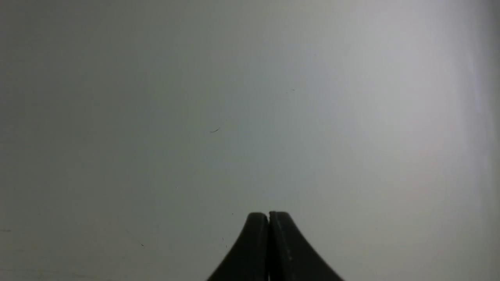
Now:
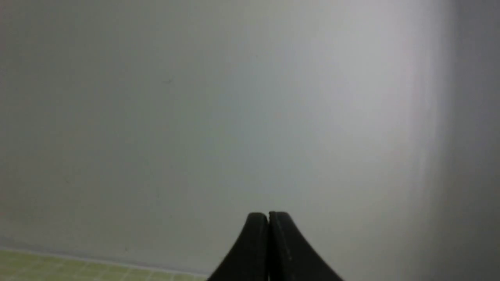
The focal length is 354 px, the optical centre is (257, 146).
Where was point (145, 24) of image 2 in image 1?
[185, 86]
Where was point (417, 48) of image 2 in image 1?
[453, 52]
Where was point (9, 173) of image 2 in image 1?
[88, 241]
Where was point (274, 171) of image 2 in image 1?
[329, 200]
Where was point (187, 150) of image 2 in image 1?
[241, 193]
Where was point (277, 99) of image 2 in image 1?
[319, 130]
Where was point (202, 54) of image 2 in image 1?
[240, 102]
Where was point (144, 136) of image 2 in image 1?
[201, 188]
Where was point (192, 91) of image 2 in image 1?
[237, 138]
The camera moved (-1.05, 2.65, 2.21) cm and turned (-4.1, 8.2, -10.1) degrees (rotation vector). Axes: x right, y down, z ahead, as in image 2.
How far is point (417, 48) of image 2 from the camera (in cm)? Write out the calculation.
Match in image 1: (453, 52)
Lens distortion: small
Without the rotation = (453, 52) rotated by (4.1, -8.2, 10.1) degrees = (409, 62)
Shift in y = 62 - 48 = 14 px
Pixels from centre = 62 - 146 = -84 px
Depth = (focal length * move down - pixels from centre * move ahead) / shift = (354 * 2.65 - (-84) * 2.21) / 14 = (938.1 - (-185.64)) / 14 = 1123.74 / 14 = 80.3 cm
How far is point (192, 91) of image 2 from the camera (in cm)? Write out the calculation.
Match in image 1: (237, 138)
Lens distortion: small
Without the rotation = (237, 138) rotated by (4.1, -8.2, 10.1) degrees = (189, 104)
Shift in y = 104 - 91 = 13 px
Pixels from centre = 104 - 146 = -42 px
Depth = (focal length * move down - pixels from centre * move ahead) / shift = (354 * 2.65 - (-42) * 2.21) / 13 = (938.1 - (-92.82)) / 13 = 1030.92 / 13 = 79.3 cm
